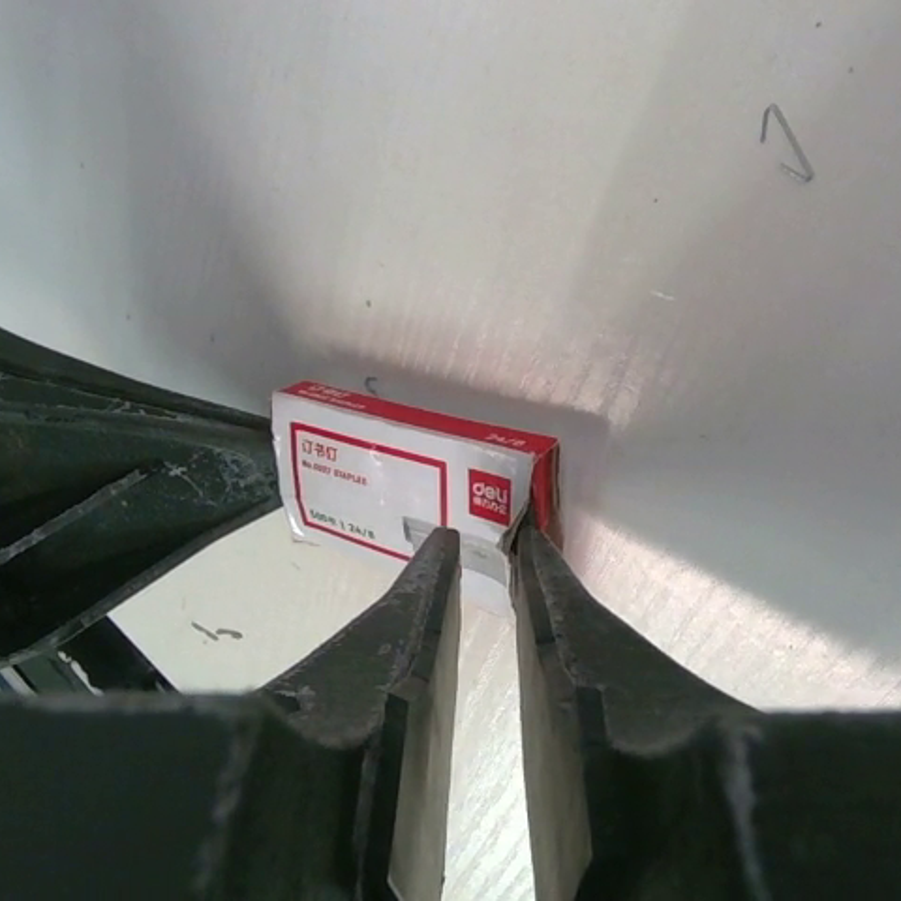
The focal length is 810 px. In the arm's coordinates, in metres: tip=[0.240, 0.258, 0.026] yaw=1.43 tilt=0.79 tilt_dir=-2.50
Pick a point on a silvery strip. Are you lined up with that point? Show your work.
Silvery strip: pixel (479, 547)
Spot straight below the gripper: (545, 506)
Gap right in the image ≈ -0.008 m
Gap up in the image ≈ -0.006 m
Image right, in the arm's axes = (cos(yaw), sin(yaw)) = (cos(1.43), sin(1.43)) = (0.140, 0.990)
Image up, in the arm's axes = (-sin(yaw), cos(yaw)) = (-0.990, 0.140)
Move = gap right × image right + gap up × image up = -0.008 × (0.140, 0.990) + (-0.006) × (-0.990, 0.140) = (0.005, -0.009) m
New position = tip + move = (0.240, 0.258) + (0.005, -0.009) = (0.245, 0.249) m
Distance to move = √(0.005² + (-0.009)²) = 0.010 m
Lined up (within 0.02 m)? 0.010 < 0.02, so yes
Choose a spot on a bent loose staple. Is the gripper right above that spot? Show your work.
Bent loose staple: pixel (789, 141)
Spot straight below the gripper: (545, 506)
Gap right in the image ≈ 0.041 m
Gap up in the image ≈ 0.070 m
Image right, in the arm's axes = (cos(yaw), sin(yaw)) = (cos(1.43), sin(1.43)) = (0.140, 0.990)
Image up, in the arm's axes = (-sin(yaw), cos(yaw)) = (-0.990, 0.140)
Move = gap right × image right + gap up × image up = 0.041 × (0.140, 0.990) + 0.070 × (-0.990, 0.140) = (-0.064, 0.050) m
New position = tip + move = (0.240, 0.258) + (-0.064, 0.050) = (0.176, 0.308) m
Distance to move = √((-0.064)² + 0.050²) = 0.081 m
Lined up (within 0.02 m)? 0.081 ≥ 0.02, so no
